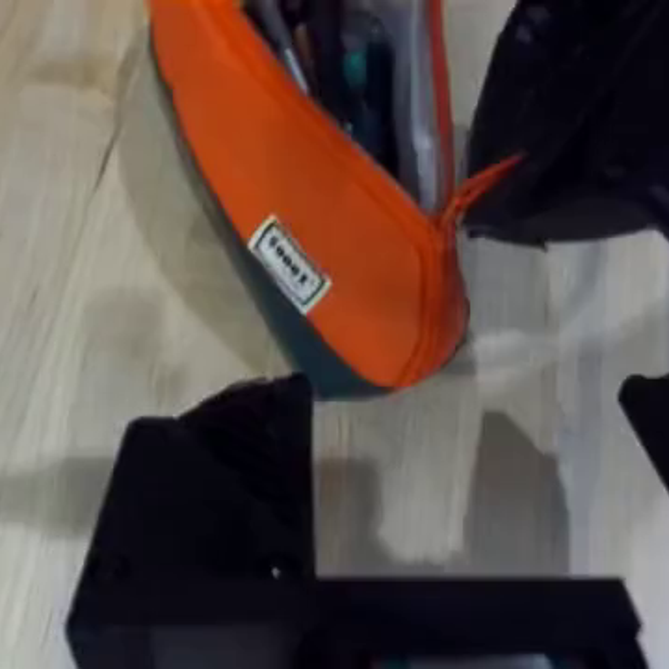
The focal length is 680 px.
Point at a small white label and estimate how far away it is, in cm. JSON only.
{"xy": [303, 281], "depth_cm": 25.9}
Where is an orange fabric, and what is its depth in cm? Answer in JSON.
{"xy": [287, 168], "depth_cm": 23.9}
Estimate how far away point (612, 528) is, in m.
0.303
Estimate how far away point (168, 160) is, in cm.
32.0
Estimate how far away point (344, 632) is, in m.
0.103
